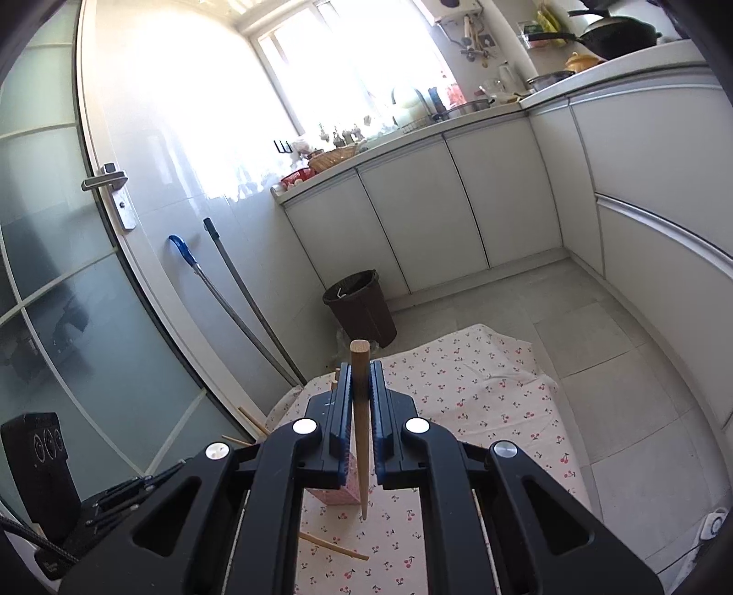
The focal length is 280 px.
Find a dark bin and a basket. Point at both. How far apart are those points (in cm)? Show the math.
Dark bin: at (357, 302), depth ≈ 110.6 cm
Basket: at (321, 162), depth ≈ 122.8 cm
Gap across the image ≈ 69.6 cm
Depth gap = 122.8 − 110.6 = 12.2 cm
Straight-line distance = √(gap across the image² + depth gap²) = √(69.6² + 12.2²) = 70.7 cm
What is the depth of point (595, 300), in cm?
80.0
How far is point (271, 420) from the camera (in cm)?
66.7
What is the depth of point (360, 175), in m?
1.127
